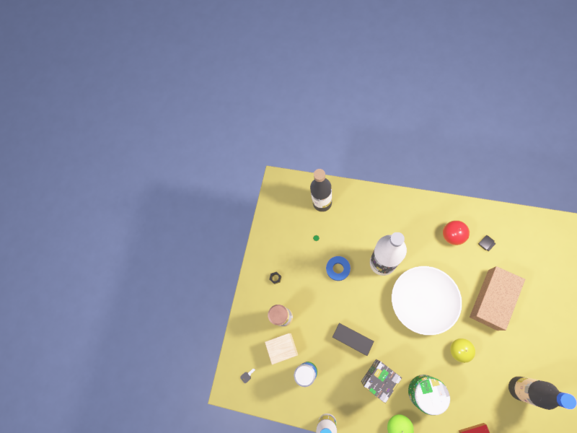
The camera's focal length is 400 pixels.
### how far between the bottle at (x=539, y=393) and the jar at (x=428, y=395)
The direct distance between the bottle at (x=539, y=393) and the jar at (x=428, y=395) works out to 24.0 cm.

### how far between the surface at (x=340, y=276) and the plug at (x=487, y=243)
The direct distance between the surface at (x=340, y=276) and the plug at (x=487, y=243) works out to 43.1 cm.

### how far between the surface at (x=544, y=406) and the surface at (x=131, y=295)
The direct distance between the surface at (x=544, y=406) and the surface at (x=131, y=295) works out to 183.5 cm.

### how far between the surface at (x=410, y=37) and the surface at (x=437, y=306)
The direct distance between the surface at (x=410, y=37) and the surface at (x=437, y=306) works out to 180.9 cm.

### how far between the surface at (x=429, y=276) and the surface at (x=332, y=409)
The direct distance between the surface at (x=429, y=276) and the surface at (x=332, y=409) works out to 45.4 cm.

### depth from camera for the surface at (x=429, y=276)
The surface at (x=429, y=276) lies at roughly 114.7 cm from the camera.

